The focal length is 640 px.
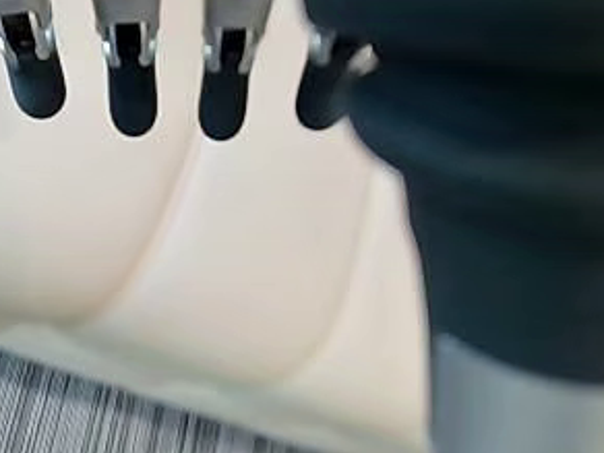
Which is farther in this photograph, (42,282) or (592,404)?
(42,282)

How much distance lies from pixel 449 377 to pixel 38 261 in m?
0.331

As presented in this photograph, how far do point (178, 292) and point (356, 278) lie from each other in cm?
17.1

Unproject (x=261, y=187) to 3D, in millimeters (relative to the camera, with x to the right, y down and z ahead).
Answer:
(-31, -28, 461)

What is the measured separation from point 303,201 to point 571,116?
44.3 centimetres

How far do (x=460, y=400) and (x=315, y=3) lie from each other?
0.137 feet

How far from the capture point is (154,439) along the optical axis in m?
0.809

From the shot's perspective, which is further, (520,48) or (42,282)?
(42,282)

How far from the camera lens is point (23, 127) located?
32.7 cm

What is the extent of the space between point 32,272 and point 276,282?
17.8cm

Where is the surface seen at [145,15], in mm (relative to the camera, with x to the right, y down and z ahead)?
(-36, -48, 141)

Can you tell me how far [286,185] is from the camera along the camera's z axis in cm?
48.0

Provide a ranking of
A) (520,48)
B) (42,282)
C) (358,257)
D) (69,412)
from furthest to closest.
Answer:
(69,412) > (358,257) > (42,282) > (520,48)

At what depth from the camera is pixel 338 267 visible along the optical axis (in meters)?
0.518

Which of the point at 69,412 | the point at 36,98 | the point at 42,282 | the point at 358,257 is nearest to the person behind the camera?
the point at 36,98

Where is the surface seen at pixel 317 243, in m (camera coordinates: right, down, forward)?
(0.010, 0.013, 0.500)

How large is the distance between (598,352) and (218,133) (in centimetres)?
14.3

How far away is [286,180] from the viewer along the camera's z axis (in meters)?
0.481

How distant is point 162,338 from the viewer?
1.407ft

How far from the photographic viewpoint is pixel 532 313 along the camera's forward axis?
2.21 inches

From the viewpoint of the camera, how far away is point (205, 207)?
1.380 ft

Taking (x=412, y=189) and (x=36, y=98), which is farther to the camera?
(x=36, y=98)

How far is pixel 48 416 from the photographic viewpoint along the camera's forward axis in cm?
70.7
